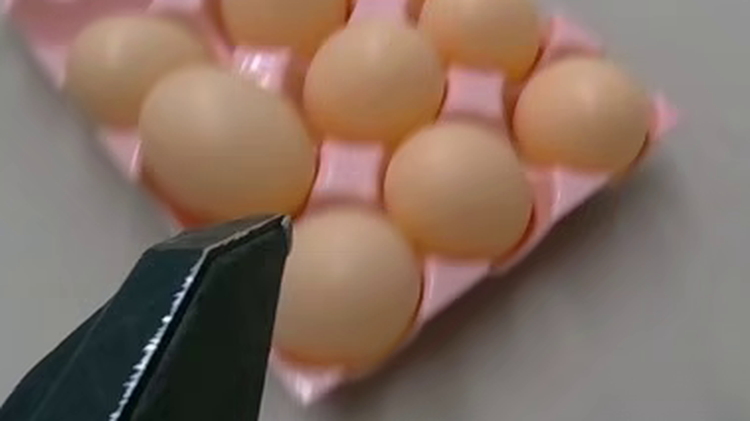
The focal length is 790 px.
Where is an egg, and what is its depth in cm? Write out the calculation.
Location: (224, 145)
Edge pixels: (141, 151), (306, 133)
Span in the image = sqrt((306 - 141)^2 + (151 - 133)^2) = 166 px
Real span: about 4.4 cm
Distance from the camera = focal length * real span / span in the image = 790 * 4.4 / 166 = 20.9 cm
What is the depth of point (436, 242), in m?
0.199
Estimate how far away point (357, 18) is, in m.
0.248
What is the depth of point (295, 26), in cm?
24.2
